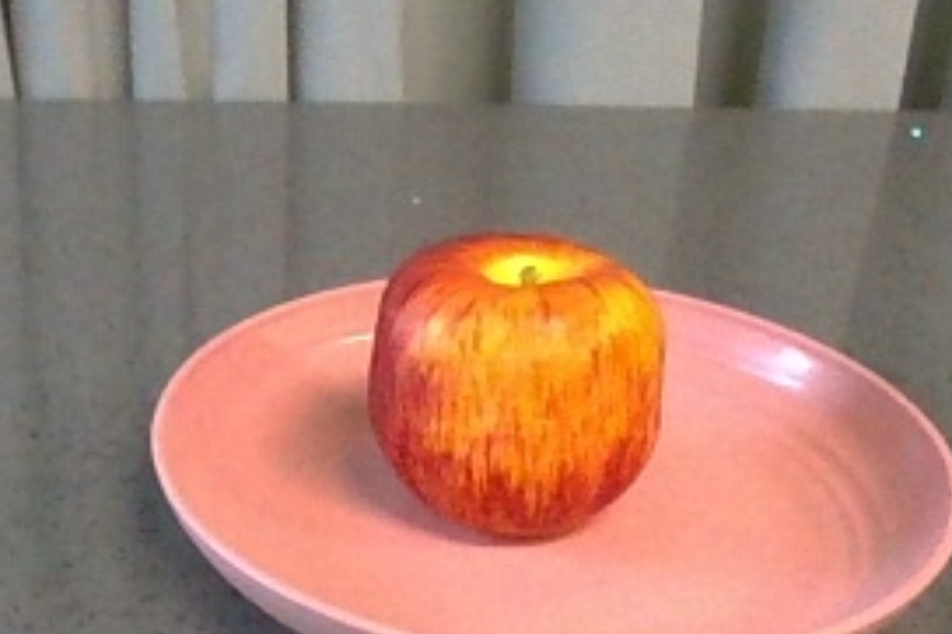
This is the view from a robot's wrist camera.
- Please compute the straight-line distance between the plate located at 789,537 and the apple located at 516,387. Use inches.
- about 3.4 inches
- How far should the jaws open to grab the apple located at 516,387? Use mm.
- about 67 millimetres
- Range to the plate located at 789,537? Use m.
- about 0.339 metres
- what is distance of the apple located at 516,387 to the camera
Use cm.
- about 30.5 centimetres
